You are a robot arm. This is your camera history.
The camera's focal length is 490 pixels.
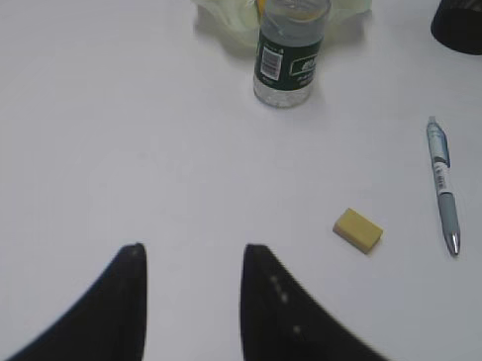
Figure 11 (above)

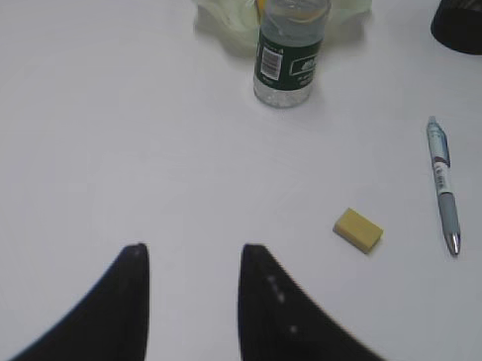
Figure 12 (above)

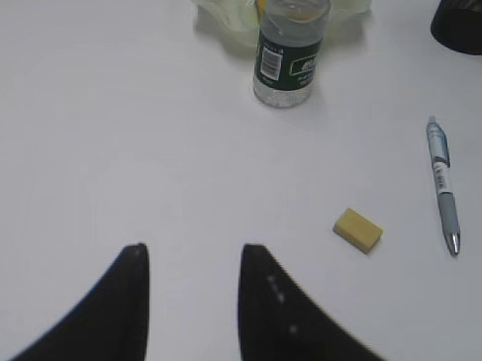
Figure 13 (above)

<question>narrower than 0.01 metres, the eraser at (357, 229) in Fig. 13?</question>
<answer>no</answer>
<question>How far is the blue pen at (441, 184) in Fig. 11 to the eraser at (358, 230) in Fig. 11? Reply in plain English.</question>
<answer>The 3D distance between the blue pen at (441, 184) in Fig. 11 and the eraser at (358, 230) in Fig. 11 comes to 0.093 metres.</answer>
